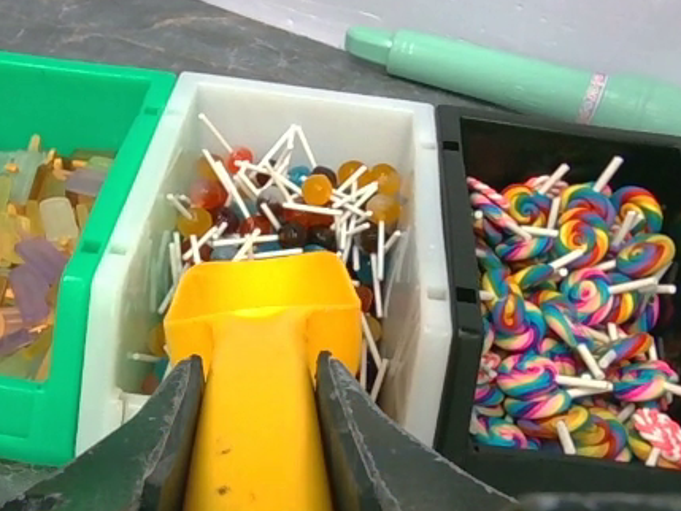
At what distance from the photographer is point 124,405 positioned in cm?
22.4

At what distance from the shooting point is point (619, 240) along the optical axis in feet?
1.07

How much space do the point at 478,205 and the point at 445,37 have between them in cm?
21.3

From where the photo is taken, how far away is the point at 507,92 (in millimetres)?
473

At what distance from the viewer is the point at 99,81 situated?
31.4 cm

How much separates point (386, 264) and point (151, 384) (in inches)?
4.55

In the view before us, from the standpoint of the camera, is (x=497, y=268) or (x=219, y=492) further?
(x=497, y=268)

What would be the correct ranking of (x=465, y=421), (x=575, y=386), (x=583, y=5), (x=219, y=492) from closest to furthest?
(x=219, y=492) < (x=465, y=421) < (x=575, y=386) < (x=583, y=5)

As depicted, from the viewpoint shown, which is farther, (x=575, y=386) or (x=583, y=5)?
(x=583, y=5)

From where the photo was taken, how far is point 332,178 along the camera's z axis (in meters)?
0.33

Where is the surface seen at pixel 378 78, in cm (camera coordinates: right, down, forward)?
(2.5, -12.5, 49.9)

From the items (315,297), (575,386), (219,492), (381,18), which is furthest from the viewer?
(381,18)

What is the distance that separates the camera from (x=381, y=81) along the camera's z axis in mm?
497

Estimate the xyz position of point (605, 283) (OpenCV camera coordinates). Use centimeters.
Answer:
(11.5, 1.3, 31.2)

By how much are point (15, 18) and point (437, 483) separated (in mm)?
533

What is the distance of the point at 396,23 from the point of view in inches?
20.62

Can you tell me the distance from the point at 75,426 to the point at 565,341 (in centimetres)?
19.9

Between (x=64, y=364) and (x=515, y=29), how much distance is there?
0.39m

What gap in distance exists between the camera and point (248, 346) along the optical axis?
14.9 cm

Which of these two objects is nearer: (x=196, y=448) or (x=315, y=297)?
(x=196, y=448)

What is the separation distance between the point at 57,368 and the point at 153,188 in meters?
0.08

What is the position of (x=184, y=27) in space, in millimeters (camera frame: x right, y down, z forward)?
(-119, -173, 522)

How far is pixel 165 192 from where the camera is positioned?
270mm
